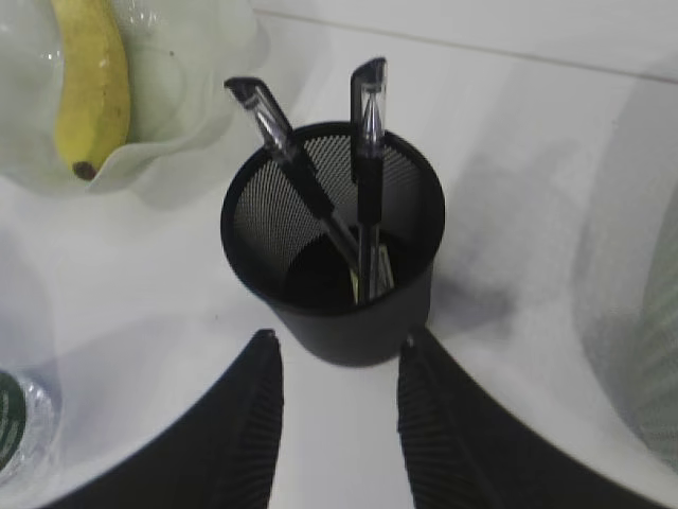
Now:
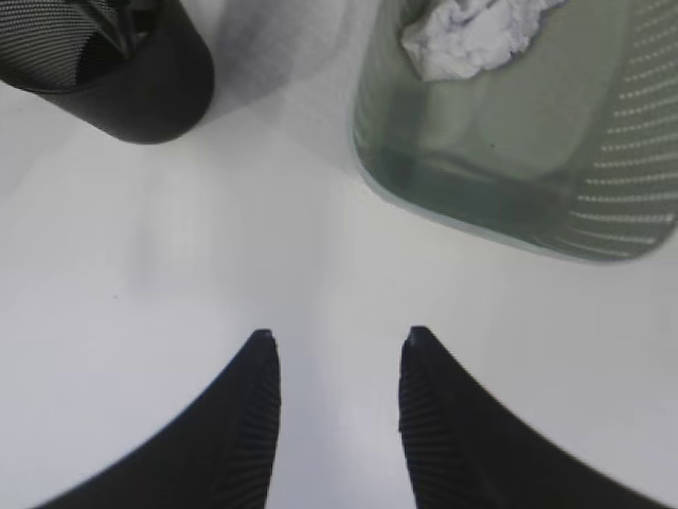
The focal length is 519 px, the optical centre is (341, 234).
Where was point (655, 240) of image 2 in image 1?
out of view
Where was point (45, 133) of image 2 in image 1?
[233, 340]
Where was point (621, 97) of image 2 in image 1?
out of view
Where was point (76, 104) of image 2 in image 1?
[317, 321]
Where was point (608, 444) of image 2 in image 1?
out of view
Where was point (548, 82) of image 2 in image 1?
out of view
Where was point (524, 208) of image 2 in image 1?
out of view
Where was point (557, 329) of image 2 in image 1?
out of view
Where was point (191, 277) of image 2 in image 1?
out of view
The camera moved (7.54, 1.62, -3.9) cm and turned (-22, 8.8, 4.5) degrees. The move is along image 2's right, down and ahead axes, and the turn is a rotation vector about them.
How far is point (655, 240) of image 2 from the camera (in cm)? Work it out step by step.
In image 1: out of view, so can't triangulate
Depth by eye ~ 22.3 cm
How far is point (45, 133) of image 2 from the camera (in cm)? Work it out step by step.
In image 1: (233, 340)
Lens distortion: small
With the camera's turn undone = (233, 340) rotated by (22, -8.8, -4.5) degrees = (148, 150)
Shift in x = 148 - 45 = 103 px
Pixels from centre = 148 - 341 = -193 px
Depth = (focal length * move right - pixels from centre * move ahead) / shift = (519 * 7.54 - (-193) * (-3.9)) / 103 = (3913.26 - 752.7) / 103 = 3160.56 / 103 = 30.7 cm
